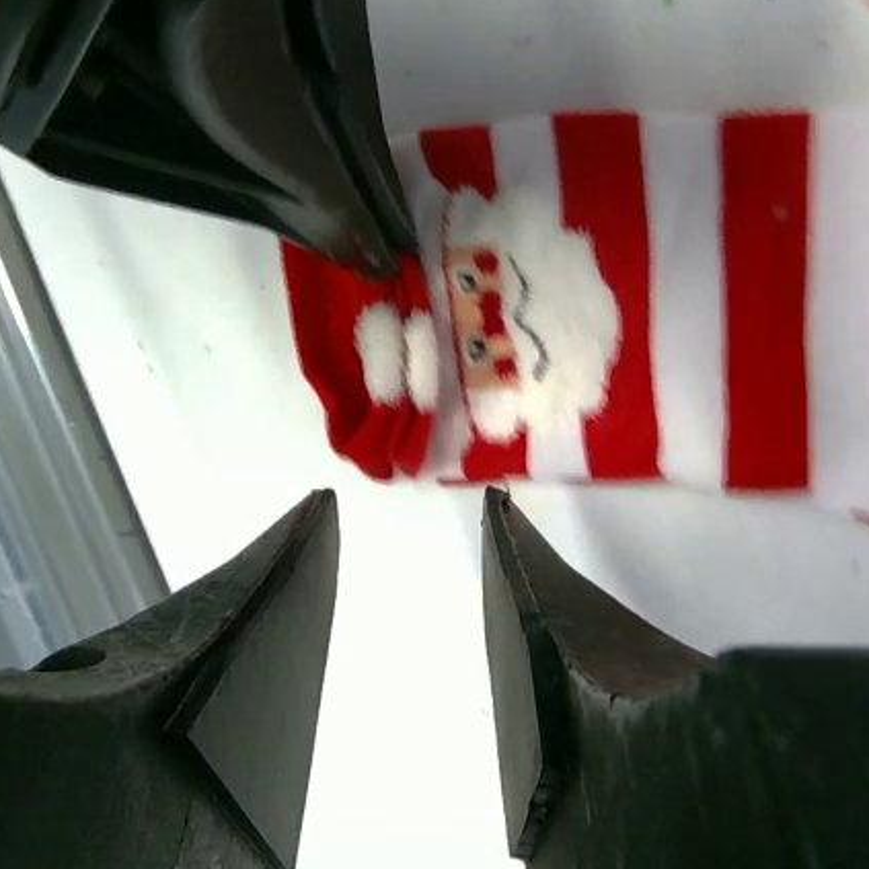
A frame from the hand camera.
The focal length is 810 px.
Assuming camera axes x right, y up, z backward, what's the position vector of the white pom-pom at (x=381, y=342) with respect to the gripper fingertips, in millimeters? (-8, 35, -42)
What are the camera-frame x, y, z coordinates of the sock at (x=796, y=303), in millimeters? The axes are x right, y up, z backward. (72, 22, -161)
